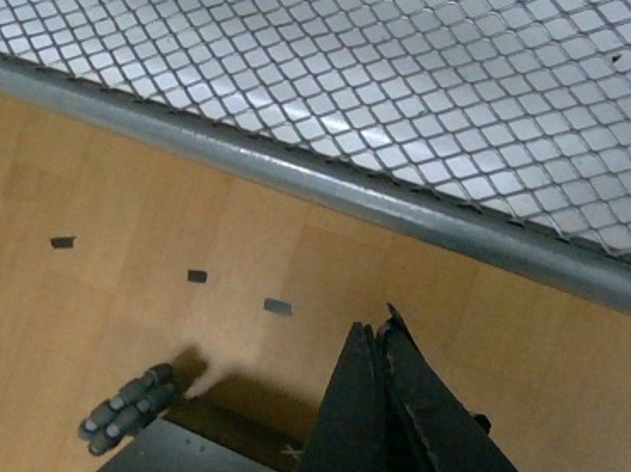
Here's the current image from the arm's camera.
Q: Give me the direct distance from the surface at x=304, y=293 to the surface at x=108, y=215.
A: Around 13.2 inches, point to point.
Q: Is the separation between the surface at x=376, y=191 and the camera under 10 inches? Return a boolean.
A: True
Q: Quick one: depth of the surface at x=121, y=385?
A: That's 41.0 inches.
Q: does the camera sit more than 20 inches from the surface at x=11, y=280
Return a boolean.
A: True
Q: Which one's nearer, the surface at x=483, y=334 or the surface at x=108, y=215?
A: The surface at x=483, y=334 is closer to the camera.
Q: Judging from the image, how far is the surface at x=11, y=280 from the surface at x=9, y=295?
A: Around 1.0 inches.
Q: what is distance of the surface at x=9, y=295 to the camera
A: 43.1 inches, roughly.
